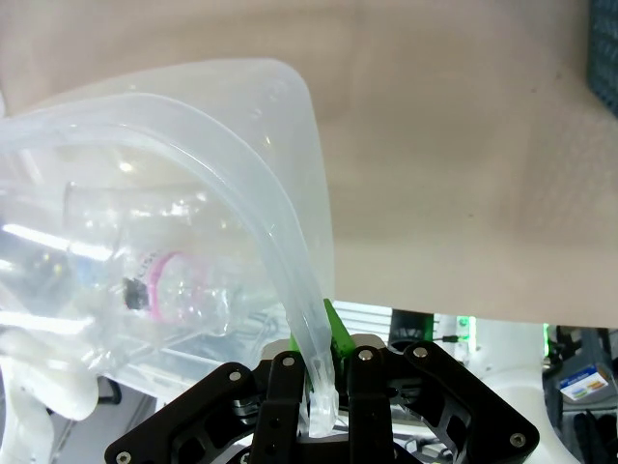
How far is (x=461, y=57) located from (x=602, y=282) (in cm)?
29.8

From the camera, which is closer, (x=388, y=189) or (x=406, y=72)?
(x=406, y=72)

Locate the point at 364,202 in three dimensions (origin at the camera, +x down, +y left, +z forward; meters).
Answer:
(-0.033, -0.051, 0.319)

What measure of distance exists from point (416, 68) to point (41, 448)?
3.089 feet

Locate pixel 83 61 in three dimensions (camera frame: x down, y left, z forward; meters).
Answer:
(-0.187, 0.239, 0.281)

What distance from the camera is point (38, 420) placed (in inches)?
20.49

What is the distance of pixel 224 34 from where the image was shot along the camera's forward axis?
24.3 cm

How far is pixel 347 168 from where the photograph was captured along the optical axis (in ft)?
0.986

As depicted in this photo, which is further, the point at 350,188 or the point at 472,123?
the point at 350,188

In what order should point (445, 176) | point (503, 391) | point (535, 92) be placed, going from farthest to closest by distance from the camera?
point (503, 391)
point (445, 176)
point (535, 92)

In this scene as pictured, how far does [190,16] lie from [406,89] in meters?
0.185

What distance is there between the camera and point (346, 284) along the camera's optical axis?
397mm

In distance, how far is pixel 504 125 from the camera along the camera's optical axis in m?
0.235

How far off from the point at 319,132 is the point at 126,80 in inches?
7.75

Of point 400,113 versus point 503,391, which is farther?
point 503,391

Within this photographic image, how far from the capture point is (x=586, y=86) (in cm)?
18.9

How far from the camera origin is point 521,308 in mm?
353

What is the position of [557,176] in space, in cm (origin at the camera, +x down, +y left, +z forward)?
(-5.4, -21.3, 24.5)

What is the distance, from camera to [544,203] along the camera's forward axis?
0.265 meters

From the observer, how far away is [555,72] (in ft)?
0.635

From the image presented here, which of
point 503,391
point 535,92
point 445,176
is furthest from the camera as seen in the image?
point 503,391

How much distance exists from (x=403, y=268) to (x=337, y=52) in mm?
224

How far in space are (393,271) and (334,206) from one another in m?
0.099
